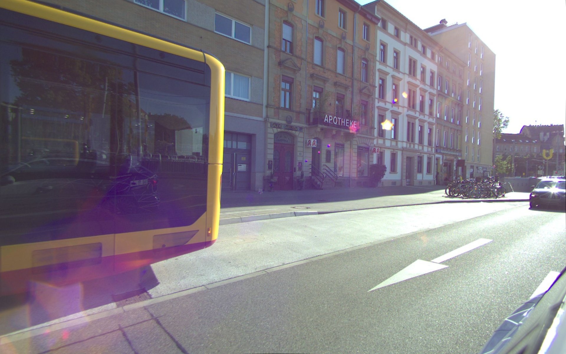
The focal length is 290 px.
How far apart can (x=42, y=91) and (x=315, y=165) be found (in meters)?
19.8

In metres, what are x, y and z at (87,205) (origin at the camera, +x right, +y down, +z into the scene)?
(-2.21, 0.35, 3.39)

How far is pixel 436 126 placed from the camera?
120 ft

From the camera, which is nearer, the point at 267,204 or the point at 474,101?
the point at 267,204

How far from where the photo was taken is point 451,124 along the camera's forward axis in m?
39.5

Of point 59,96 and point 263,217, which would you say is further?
point 263,217

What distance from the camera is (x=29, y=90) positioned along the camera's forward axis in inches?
175

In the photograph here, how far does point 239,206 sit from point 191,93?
628cm

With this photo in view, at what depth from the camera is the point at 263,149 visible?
63.1 ft

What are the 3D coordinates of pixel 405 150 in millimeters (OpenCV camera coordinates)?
(13507, -2334, 31204)

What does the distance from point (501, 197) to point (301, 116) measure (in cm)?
1328

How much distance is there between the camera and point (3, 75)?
2880mm

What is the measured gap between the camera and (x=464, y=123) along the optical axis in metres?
42.6

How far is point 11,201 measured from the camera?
2.97 meters

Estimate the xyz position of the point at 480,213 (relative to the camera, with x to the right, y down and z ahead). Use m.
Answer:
(7.76, 1.47, 11.27)

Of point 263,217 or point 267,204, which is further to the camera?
point 267,204

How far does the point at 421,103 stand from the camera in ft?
110

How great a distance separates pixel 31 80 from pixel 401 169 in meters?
31.9

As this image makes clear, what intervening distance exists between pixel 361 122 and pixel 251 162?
12.2 m

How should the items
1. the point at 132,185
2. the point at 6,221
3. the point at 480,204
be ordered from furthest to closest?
the point at 480,204
the point at 132,185
the point at 6,221

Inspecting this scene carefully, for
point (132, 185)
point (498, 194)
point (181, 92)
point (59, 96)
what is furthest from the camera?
point (498, 194)

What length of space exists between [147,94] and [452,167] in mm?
45429

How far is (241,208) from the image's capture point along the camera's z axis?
30.5 ft
